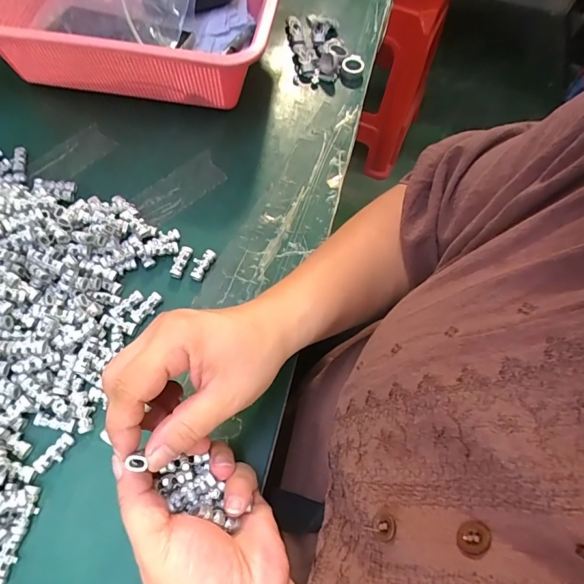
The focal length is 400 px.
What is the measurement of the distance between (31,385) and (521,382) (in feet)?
1.013

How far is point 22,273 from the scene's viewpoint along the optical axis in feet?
1.028

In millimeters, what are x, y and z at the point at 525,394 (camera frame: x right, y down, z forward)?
(97, 43, 176)

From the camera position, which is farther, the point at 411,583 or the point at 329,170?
the point at 329,170

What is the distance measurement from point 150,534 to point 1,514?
13.6 centimetres

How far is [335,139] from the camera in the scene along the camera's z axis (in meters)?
0.443

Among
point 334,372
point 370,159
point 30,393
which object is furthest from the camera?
point 370,159

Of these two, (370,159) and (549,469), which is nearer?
(549,469)

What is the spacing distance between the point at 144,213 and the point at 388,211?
0.223 meters

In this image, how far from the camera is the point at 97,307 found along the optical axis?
0.319 m

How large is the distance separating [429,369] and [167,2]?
1.513 feet

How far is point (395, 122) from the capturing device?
4.157 ft

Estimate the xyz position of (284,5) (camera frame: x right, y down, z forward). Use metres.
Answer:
(-0.012, -0.365, 0.527)

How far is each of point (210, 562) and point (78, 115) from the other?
444 millimetres

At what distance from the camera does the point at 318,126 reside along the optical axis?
44.2 centimetres

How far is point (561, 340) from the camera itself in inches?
6.89

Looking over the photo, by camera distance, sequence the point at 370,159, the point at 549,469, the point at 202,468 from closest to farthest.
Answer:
the point at 549,469, the point at 202,468, the point at 370,159

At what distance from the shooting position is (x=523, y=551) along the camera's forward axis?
156 millimetres

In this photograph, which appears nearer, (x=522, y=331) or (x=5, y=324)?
(x=522, y=331)

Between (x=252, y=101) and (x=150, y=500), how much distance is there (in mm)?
403

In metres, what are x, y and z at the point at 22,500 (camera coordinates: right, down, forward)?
(-0.183, 0.141, 0.256)

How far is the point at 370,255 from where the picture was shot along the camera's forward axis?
0.981 ft

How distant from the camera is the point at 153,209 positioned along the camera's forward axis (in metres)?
0.384
